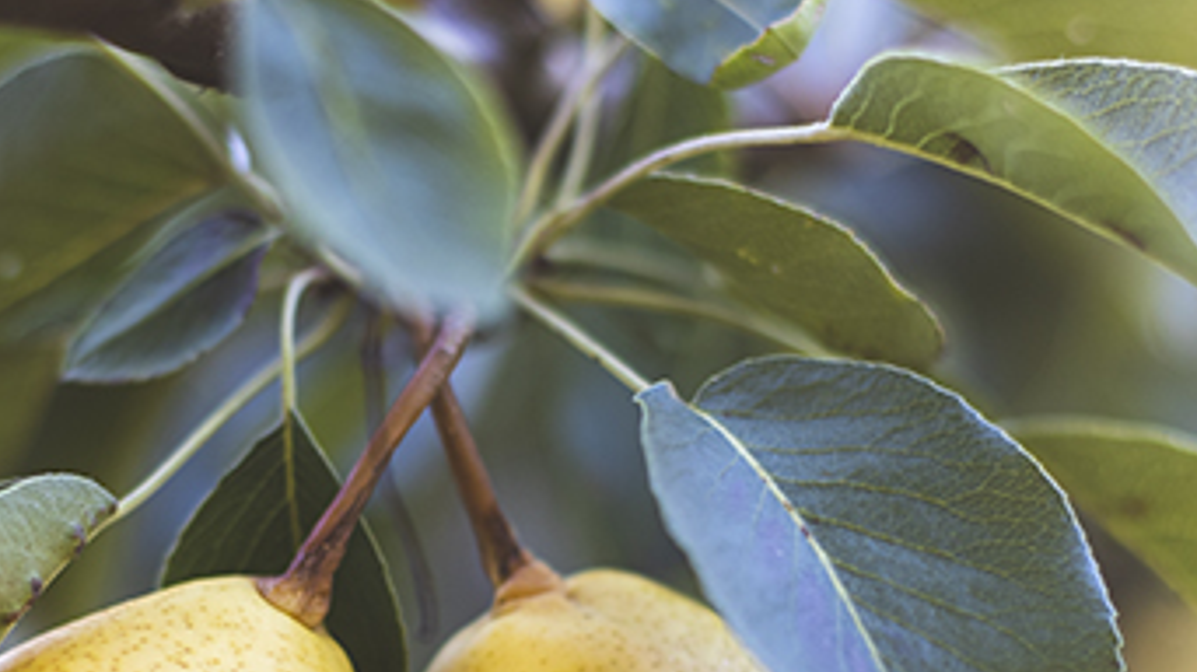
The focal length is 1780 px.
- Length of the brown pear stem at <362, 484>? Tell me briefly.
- My estimate is 1.6 inches.
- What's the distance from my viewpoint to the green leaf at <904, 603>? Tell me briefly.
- 7.3 inches from the camera.
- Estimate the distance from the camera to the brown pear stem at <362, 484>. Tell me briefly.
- Estimated at 8.3 inches.
